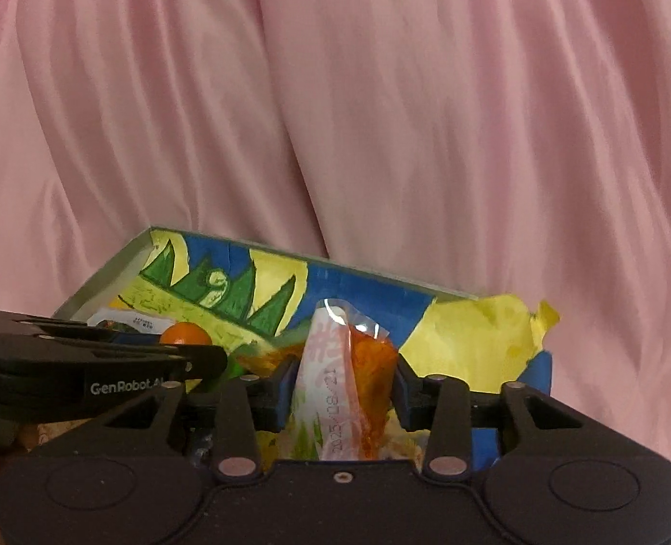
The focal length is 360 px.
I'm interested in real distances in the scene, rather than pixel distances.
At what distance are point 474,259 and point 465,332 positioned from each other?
4.9 centimetres

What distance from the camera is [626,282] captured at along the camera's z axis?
180 millimetres

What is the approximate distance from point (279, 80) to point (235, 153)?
0.084 metres

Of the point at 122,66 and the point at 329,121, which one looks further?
the point at 122,66

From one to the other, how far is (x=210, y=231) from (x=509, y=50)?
0.937ft

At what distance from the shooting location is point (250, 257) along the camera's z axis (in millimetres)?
291

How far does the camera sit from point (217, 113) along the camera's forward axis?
26.8 centimetres

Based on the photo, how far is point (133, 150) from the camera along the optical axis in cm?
28.4

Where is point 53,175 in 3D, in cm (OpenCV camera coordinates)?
(-33.6, -11.5, 31.9)

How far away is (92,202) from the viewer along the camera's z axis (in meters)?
0.314

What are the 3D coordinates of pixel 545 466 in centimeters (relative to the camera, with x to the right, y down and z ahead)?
(3.8, 3.5, 5.0)

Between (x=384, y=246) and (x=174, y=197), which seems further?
(x=174, y=197)

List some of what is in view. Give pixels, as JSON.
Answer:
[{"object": "clear plastic snack pouch", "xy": [339, 378]}]

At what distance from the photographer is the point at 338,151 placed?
226 mm

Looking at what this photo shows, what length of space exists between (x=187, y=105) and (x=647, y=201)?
36.9cm

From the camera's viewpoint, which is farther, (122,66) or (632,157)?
(122,66)

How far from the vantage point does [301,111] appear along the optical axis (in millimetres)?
220

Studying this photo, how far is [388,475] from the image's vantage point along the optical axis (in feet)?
0.178
